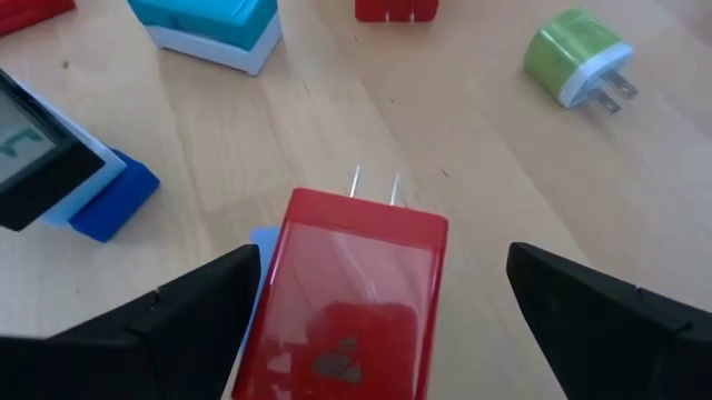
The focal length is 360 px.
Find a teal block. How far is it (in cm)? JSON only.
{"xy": [230, 21], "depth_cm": 16.0}
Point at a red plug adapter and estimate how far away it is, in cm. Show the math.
Position in the image: (339, 345)
Endpoints: (263, 292), (432, 325)
Apparent size = √((432 - 263)² + (325 - 292)²) = 172 px
Actual size ≈ 4.2 cm
Depth = focal length · actual size / apparent size = 360 · 4.2 / 172 = 8.8 cm
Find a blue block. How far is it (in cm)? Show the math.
Position in the image: (102, 217)
Endpoints: (93, 237), (138, 162)
Apparent size = √((138 - 93)² + (237 - 162)²) = 87 px
Actual size ≈ 3.5 cm
Depth = focal length · actual size / apparent size = 360 · 3.5 / 87 = 14.5 cm
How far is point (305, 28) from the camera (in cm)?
20.2
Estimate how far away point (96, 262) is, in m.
0.146
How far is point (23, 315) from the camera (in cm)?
13.7
